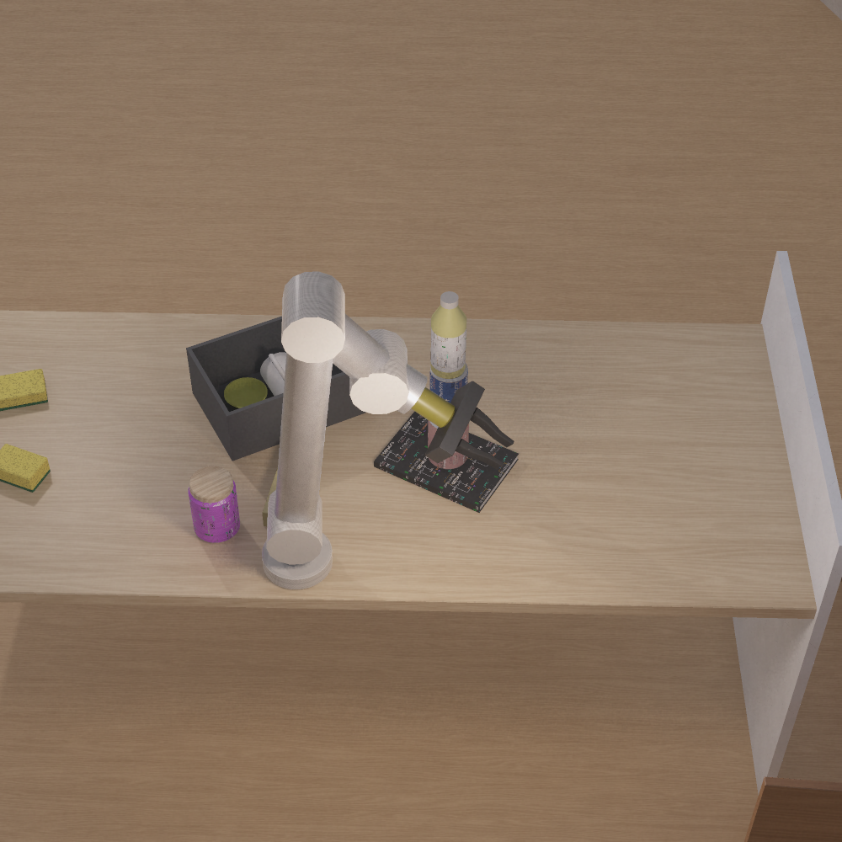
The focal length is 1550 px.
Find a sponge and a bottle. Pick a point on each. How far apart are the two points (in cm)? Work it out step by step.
Sponge: at (22, 467), depth ≈ 280.4 cm
Bottle: at (448, 338), depth ≈ 259.8 cm
Difference across the image ≈ 80.0 cm
Depth difference = 280.4 − 259.8 = 20.6 cm
Straight-line distance = √(difference across the image² + depth difference²) = √(80.0² + 20.6²) = 82.6 cm
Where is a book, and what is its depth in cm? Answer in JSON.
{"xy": [444, 482], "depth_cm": 281.1}
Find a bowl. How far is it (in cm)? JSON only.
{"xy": [245, 391], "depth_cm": 298.3}
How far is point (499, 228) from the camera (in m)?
4.31
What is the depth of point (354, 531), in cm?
275.1
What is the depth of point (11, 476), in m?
2.80
